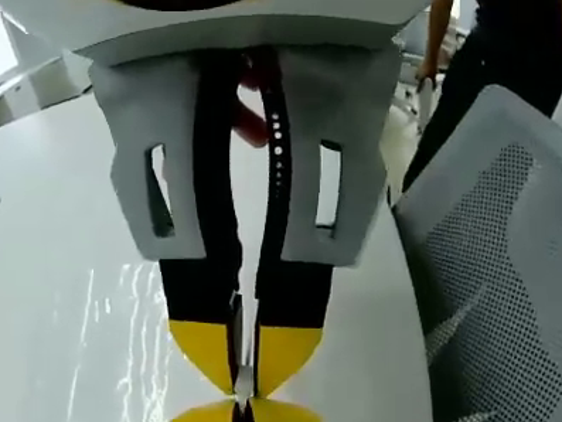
what is distance of pixel 465,126 to the camera
A rough figure will do.

228 millimeters, roughly.

Measure how far pixel 465,126 and pixel 418,262 are from each other. A rough figure will do.

Looks like 137 millimeters.

Estimate how far from the lens pixel 129,82 is. A rough figure will do.

Around 67 millimeters.

Which is nearer in depth, pixel 316,31 or pixel 418,262?

Pixel 316,31 sits closer.

Which has the larger depth value, pixel 411,197 or pixel 166,322?

Pixel 411,197 lies farther out.

Depth reading at pixel 68,68? A rough figure will do.

Depth: 2833 millimeters.

need distance pixel 411,197 to pixel 166,322
A rough figure will do.

Roughly 256 millimeters.

